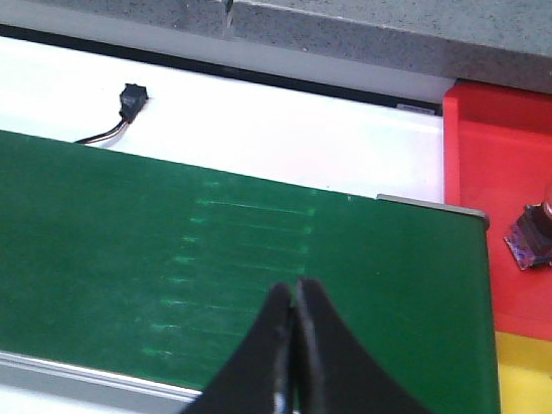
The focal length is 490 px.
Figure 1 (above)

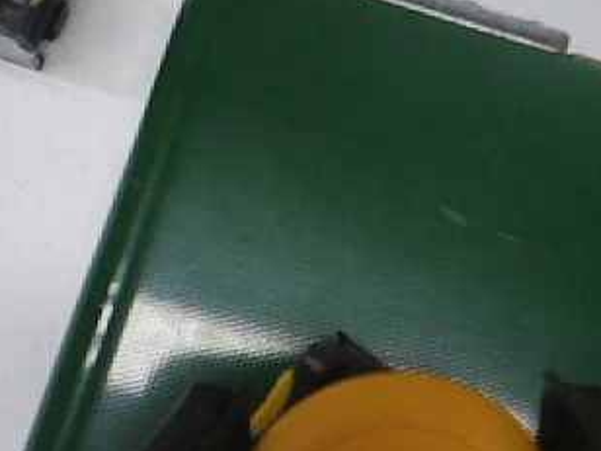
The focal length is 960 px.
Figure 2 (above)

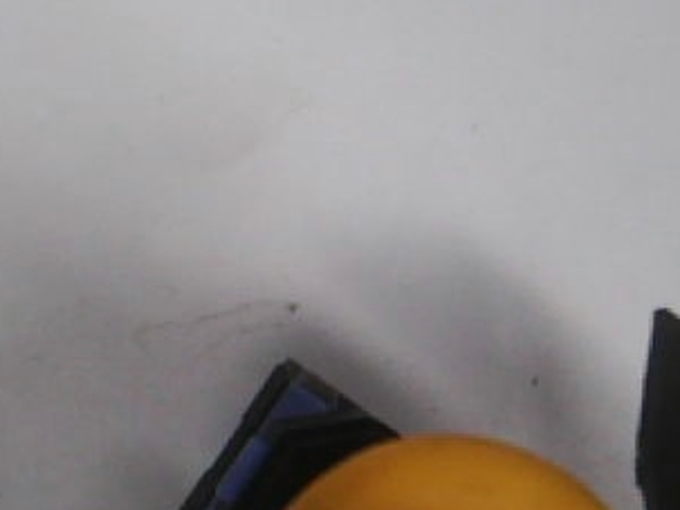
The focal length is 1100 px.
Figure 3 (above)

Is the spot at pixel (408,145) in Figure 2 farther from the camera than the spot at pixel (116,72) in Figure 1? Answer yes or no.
No

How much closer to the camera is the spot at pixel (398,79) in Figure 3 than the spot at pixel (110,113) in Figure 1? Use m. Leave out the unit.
0.292

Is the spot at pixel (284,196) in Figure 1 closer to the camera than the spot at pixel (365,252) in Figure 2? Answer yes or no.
No

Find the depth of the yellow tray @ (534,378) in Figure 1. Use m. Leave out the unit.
0.341

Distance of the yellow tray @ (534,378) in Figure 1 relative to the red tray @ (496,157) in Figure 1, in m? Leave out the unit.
0.207

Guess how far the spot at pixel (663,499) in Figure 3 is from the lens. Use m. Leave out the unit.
0.120

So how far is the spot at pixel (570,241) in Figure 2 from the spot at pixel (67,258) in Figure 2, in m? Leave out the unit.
0.135

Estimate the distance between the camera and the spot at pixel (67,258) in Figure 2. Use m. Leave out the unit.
0.260

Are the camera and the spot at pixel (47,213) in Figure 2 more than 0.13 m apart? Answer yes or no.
Yes

